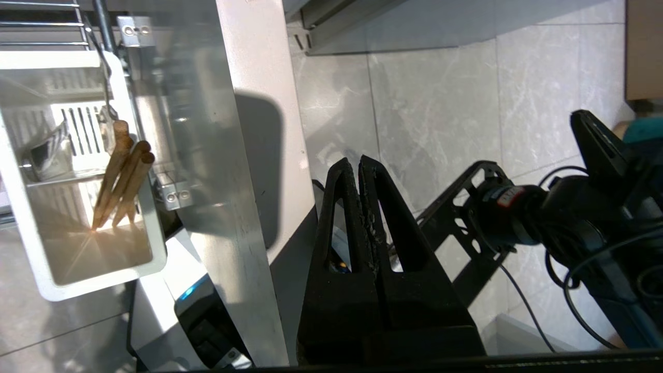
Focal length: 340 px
From the camera, how far is the spot at pixel x=207, y=301? (in metres) A rough figure will do.
0.58
From the camera, how far is the spot at pixel x=590, y=120? (in metres) A rough figure will do.
0.33
From the camera, how far is the spot at pixel x=184, y=278? (in metres) A rough figure will do.
0.57
From the camera, how far is the spot at pixel x=189, y=353? (in metres) A rough figure will do.
0.59
